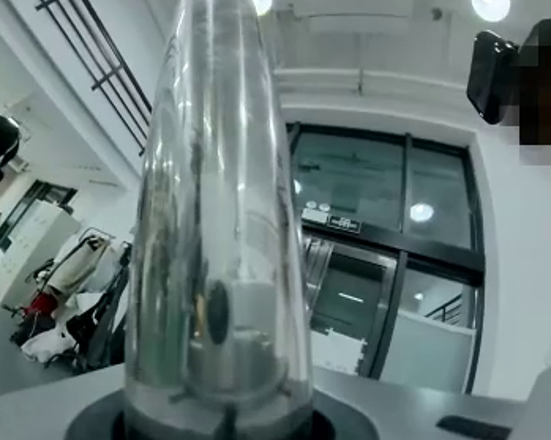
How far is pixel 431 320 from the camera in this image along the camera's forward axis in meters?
2.151

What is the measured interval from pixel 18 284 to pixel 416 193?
5508 millimetres

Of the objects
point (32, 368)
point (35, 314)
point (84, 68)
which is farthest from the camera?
point (84, 68)

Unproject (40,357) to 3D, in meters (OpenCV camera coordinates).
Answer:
(-2.131, 1.307, 1.335)

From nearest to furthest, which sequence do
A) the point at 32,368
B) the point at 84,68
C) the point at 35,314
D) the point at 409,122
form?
the point at 32,368 → the point at 35,314 → the point at 84,68 → the point at 409,122

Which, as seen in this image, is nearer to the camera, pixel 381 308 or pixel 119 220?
pixel 381 308

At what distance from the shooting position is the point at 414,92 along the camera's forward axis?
322.4 cm

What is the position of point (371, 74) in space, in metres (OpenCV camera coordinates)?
(1.458, -2.069, 3.226)

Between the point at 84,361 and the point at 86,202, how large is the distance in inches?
109.57

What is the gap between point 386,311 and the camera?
2200mm

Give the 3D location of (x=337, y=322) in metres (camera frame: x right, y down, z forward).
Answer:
(0.613, 0.958, 2.200)

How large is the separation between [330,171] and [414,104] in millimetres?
1691

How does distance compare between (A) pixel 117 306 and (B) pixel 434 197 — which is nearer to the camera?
(A) pixel 117 306

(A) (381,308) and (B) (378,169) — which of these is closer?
(A) (381,308)

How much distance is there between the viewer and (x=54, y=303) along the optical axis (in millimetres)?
2037

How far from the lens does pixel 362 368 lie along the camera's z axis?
193.5 centimetres

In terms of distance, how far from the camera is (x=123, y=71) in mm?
2814

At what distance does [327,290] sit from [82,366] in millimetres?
2586

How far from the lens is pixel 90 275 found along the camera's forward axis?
6.294ft

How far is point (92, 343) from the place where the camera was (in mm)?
1721

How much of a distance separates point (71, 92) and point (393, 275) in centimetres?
414.0

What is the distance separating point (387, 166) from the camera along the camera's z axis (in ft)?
11.174

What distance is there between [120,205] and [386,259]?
3.520 meters
